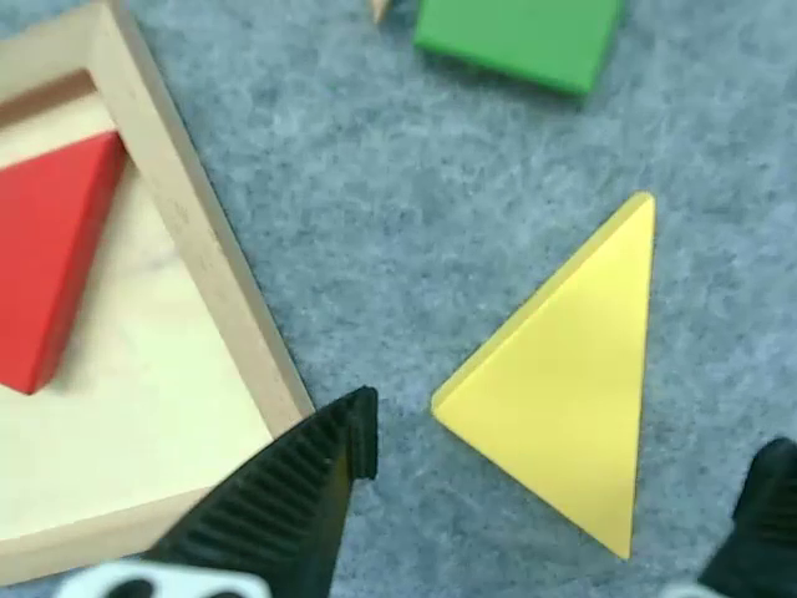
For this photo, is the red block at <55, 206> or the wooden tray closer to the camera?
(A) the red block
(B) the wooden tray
A
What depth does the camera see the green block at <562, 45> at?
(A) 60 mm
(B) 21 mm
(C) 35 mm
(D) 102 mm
D
